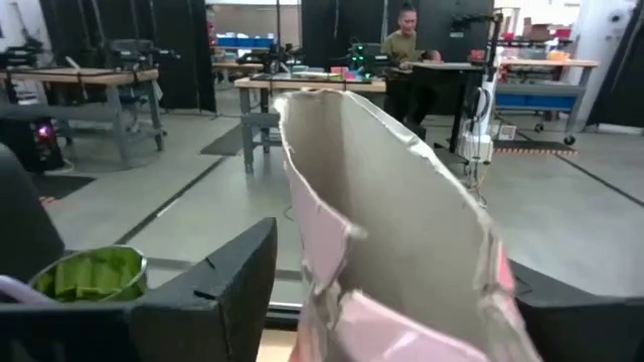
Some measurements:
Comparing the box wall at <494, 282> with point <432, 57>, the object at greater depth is point <432, 57>.
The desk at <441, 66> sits 272 centimetres from the camera.
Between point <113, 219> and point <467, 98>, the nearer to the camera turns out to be point <113, 219>.
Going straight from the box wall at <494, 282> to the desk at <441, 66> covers 298 centimetres.
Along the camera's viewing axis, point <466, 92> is 308 centimetres out.
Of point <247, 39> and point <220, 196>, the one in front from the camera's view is point <220, 196>.
